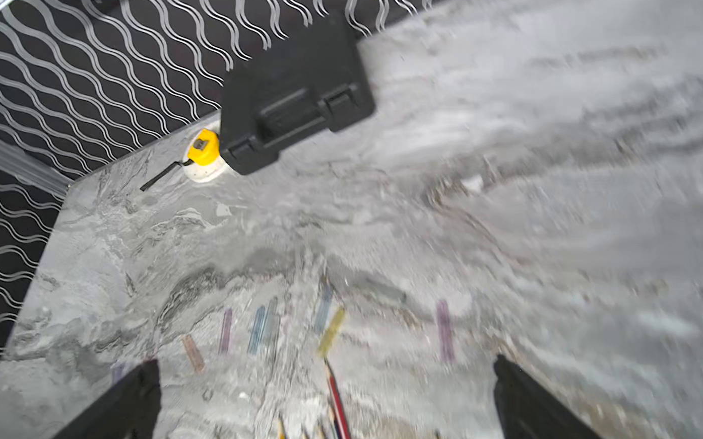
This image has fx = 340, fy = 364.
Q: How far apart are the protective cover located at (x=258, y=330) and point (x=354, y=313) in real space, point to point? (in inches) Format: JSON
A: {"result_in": 4.9}
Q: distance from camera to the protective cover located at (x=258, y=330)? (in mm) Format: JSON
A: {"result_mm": 411}
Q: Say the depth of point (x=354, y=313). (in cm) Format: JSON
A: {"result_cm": 37.5}
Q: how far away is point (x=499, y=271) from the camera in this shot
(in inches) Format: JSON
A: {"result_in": 13.3}
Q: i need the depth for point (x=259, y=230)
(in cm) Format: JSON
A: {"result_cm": 47.9}
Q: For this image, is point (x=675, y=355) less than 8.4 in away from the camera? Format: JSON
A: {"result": false}
